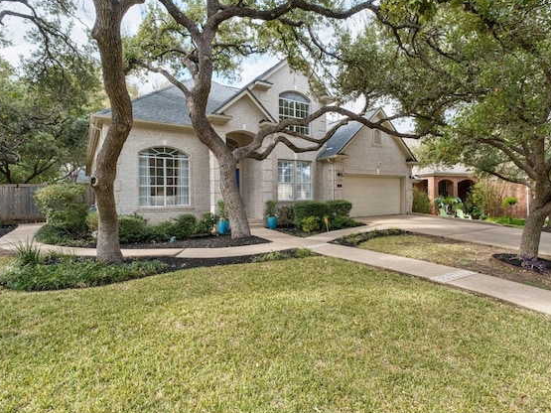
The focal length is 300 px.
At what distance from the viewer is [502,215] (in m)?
18.8

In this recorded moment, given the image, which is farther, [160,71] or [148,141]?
[148,141]

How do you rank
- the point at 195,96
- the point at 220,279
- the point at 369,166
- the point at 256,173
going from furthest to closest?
the point at 369,166
the point at 256,173
the point at 195,96
the point at 220,279

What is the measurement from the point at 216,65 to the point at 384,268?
1063cm

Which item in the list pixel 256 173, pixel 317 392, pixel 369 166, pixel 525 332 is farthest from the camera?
pixel 369 166

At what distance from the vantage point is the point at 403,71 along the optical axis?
10287 millimetres

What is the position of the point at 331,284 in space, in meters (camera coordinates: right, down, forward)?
(0.96, 1.34, 5.12)

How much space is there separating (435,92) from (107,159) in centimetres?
954

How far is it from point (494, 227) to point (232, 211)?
10627 mm

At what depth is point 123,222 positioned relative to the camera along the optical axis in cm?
936

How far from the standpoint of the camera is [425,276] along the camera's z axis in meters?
5.61

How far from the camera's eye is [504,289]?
4.88 m

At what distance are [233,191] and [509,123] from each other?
22.8 ft

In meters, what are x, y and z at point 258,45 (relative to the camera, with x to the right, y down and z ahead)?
(-0.64, -6.27, 11.75)

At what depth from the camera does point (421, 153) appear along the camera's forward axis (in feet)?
61.2

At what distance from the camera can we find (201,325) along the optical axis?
11.9ft

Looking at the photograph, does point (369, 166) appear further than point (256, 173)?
Yes

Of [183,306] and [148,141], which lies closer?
[183,306]

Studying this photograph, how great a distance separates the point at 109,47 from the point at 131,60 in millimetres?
5727

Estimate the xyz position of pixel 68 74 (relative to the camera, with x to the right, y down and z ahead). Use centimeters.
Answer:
(-719, -457, 1077)

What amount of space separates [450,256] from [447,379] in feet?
18.0

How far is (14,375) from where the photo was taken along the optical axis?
274 centimetres

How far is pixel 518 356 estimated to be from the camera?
2.94m
